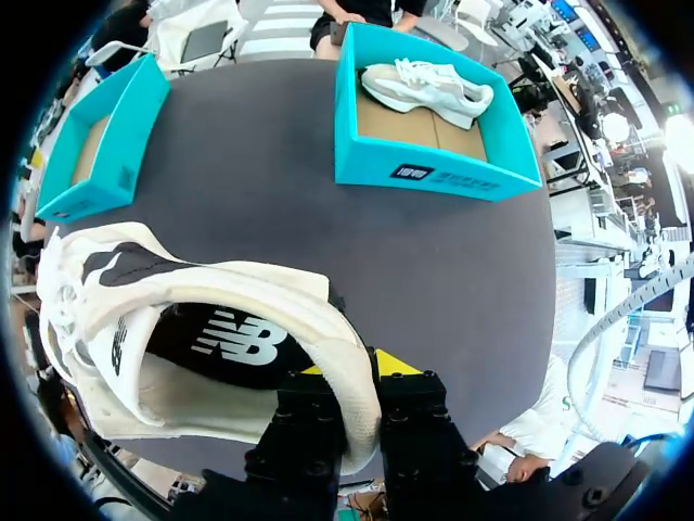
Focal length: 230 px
The camera is separated from point column 432, row 281 by 16 inches.
The estimated distance from point column 418, row 282 to point column 350, row 274 is 5 inches.
Of point column 350, row 274 and point column 514, row 317, the one nearer the lens is point column 350, row 274.
From the viewpoint of this photo, point column 515, row 110 is 13 inches away.
Looking through the camera, point column 511, row 99 is about 13 inches away.
